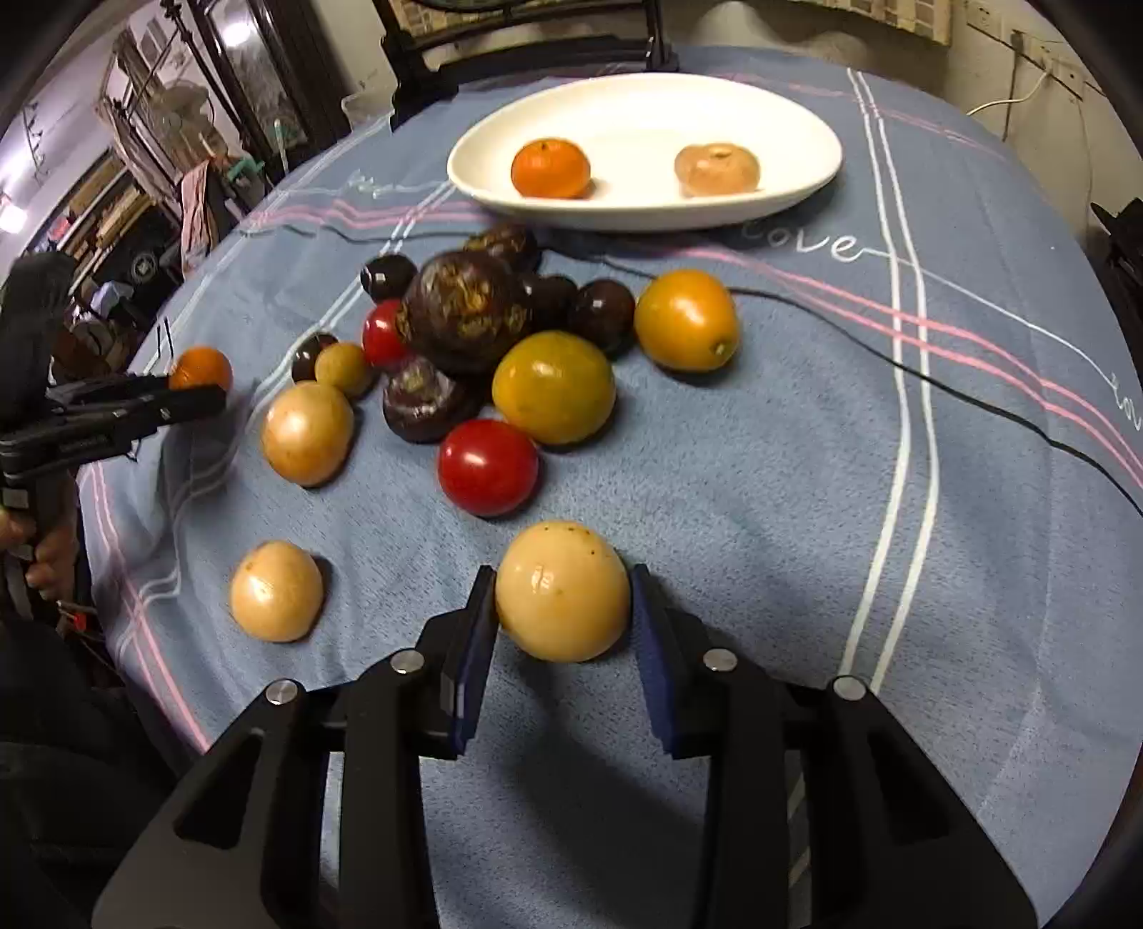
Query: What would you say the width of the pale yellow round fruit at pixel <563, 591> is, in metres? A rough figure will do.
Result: 0.03 metres.
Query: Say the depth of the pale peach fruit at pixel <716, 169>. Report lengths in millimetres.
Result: 173 millimetres.
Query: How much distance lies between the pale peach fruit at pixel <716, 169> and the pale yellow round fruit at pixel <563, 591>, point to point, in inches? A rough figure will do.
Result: 8 inches.
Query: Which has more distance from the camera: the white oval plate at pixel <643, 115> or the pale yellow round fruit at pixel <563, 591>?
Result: The white oval plate.
